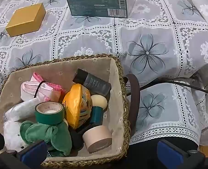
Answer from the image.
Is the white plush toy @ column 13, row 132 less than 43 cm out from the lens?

yes

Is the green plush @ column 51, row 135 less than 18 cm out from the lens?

no

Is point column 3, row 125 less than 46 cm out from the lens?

yes

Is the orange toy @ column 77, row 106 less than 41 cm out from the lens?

yes

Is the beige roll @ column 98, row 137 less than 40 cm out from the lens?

yes

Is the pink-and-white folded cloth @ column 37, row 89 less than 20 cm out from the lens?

no

